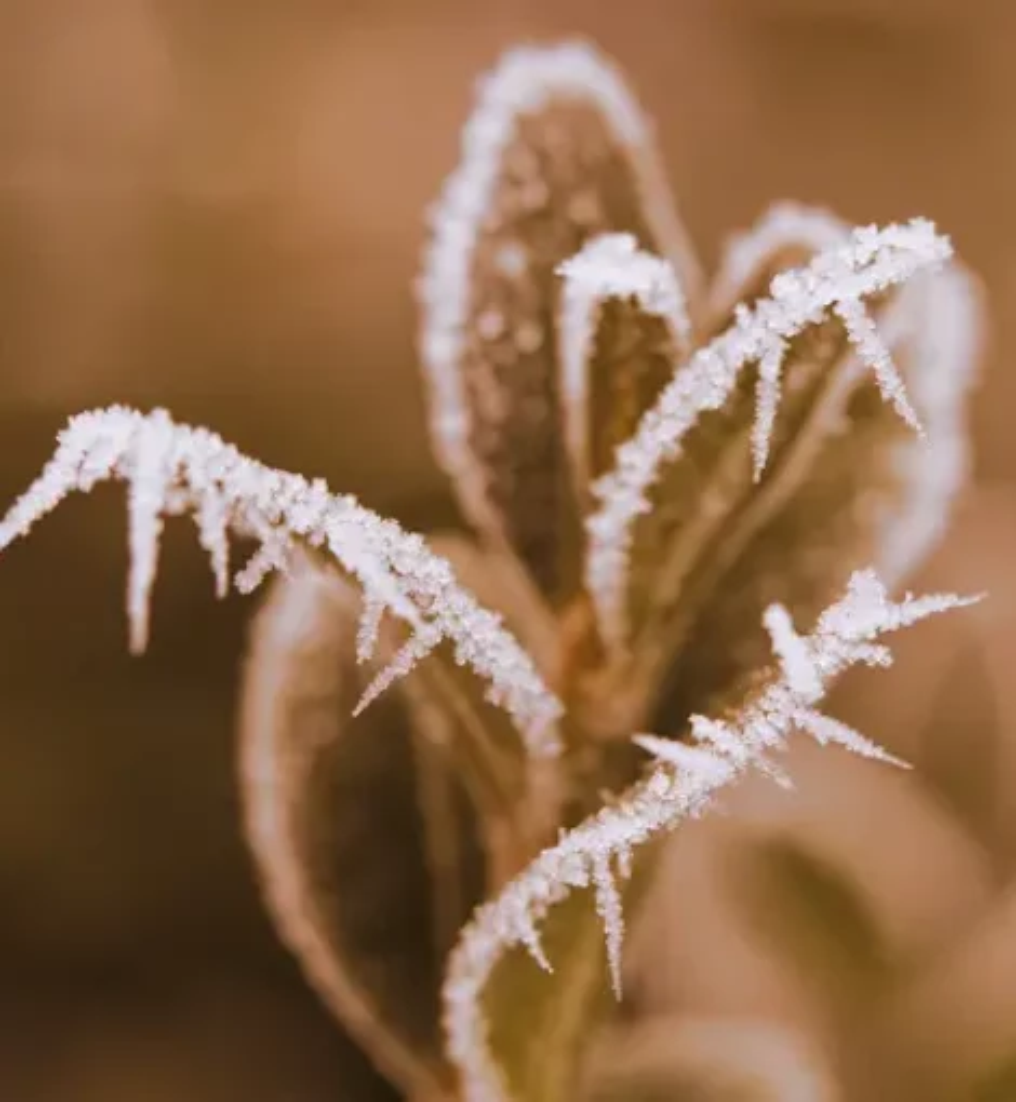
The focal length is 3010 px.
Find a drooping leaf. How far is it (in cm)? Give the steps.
Position in the image: (509, 286)
Edges: (496, 541), (565, 48)
Size in pixels = √((565 - 496)² + (541 - 48)²) = 498 px
True size ≈ 2.5 cm
Distance from the camera = focal length · true size / size in pixels = 3010 · 2.5 / 498 = 15.1 cm
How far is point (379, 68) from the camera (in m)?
0.19
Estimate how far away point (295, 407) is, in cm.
18.4
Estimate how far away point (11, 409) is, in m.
0.18
